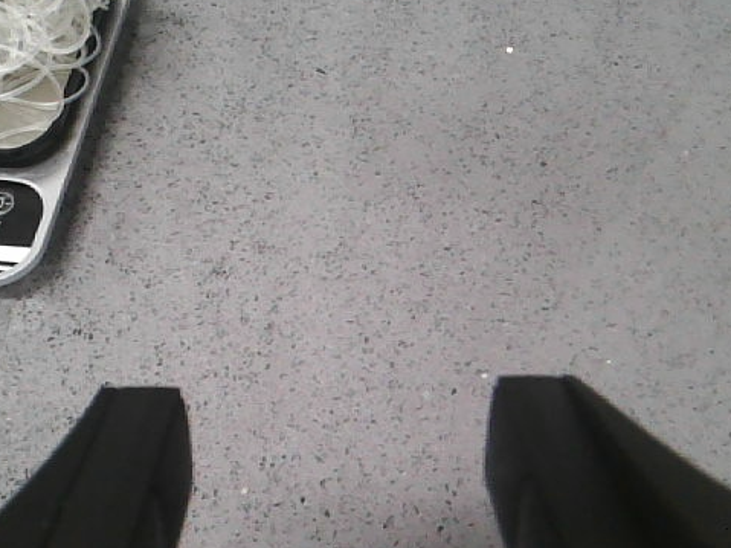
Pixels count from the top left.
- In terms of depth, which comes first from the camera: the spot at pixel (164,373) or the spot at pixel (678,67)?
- the spot at pixel (164,373)
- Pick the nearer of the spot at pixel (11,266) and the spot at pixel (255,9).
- the spot at pixel (11,266)
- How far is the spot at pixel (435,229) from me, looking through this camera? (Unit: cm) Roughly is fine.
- ~35 centimetres
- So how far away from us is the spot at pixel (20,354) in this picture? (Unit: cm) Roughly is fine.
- ~30 centimetres
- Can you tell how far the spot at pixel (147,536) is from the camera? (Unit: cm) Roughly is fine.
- ~9 centimetres
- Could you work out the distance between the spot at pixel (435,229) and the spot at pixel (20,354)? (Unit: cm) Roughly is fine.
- ~19 centimetres
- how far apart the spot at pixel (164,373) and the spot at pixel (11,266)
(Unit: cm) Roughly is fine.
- ~8 centimetres
